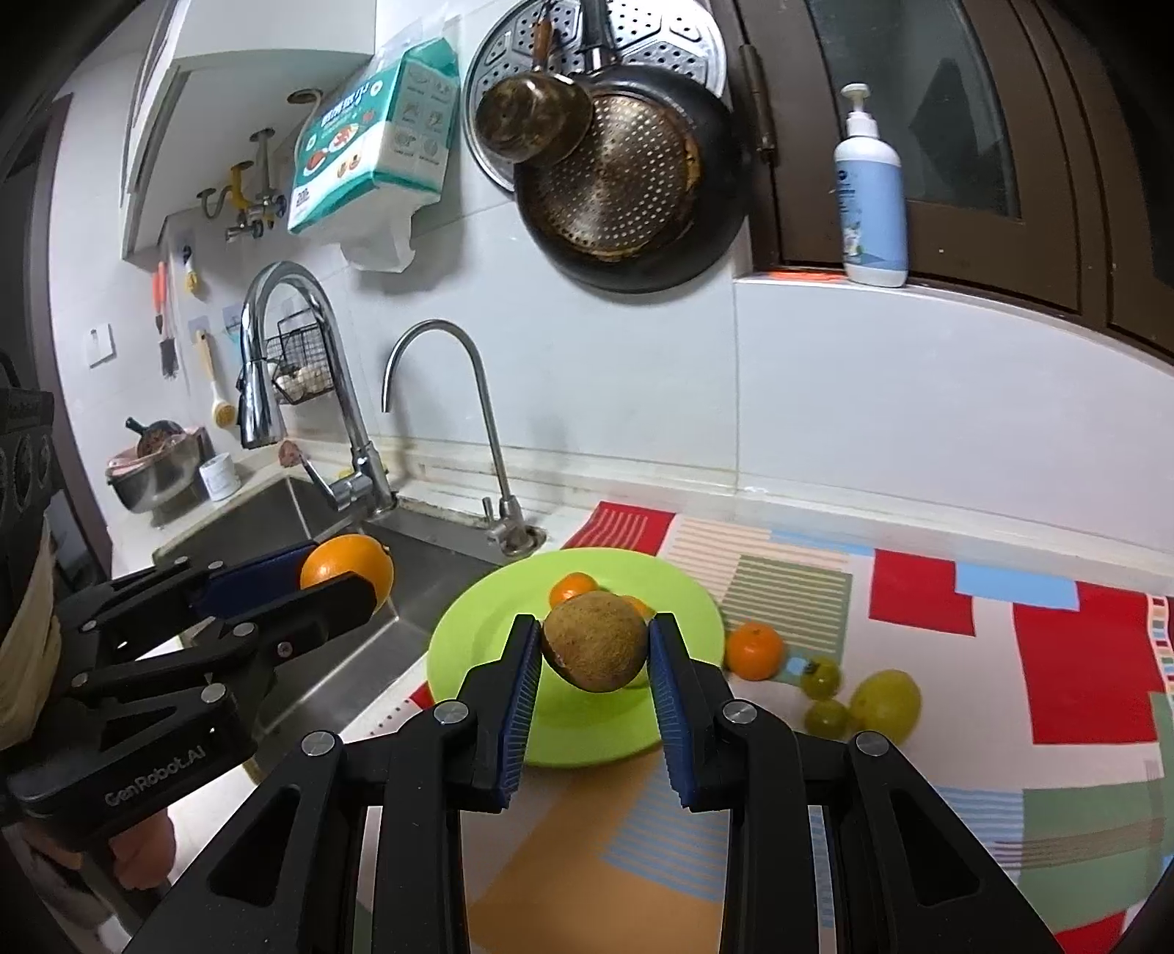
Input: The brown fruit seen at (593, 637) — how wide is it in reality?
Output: Around 2.7 cm across.
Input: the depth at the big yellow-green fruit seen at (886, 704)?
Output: 20.2 cm.
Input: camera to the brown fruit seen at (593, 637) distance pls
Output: It's roughly 10.9 cm from the lens.
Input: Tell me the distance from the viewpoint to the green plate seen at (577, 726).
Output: Looks like 26.4 cm.
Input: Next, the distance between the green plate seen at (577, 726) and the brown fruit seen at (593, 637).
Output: Estimated: 18.9 cm.
